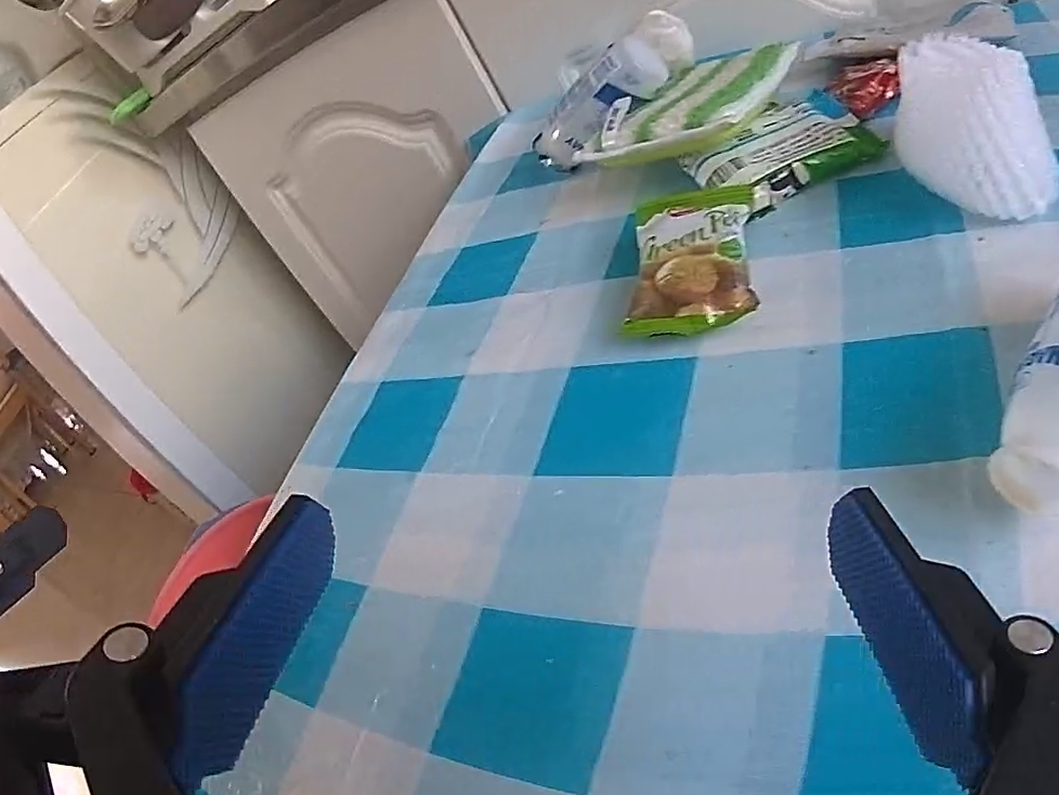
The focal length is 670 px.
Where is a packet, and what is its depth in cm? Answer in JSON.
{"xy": [693, 270], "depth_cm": 27.2}
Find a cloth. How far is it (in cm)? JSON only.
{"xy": [579, 743], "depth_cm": 16.3}
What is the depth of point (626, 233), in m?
0.347
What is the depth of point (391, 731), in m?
0.185
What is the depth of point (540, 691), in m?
0.180
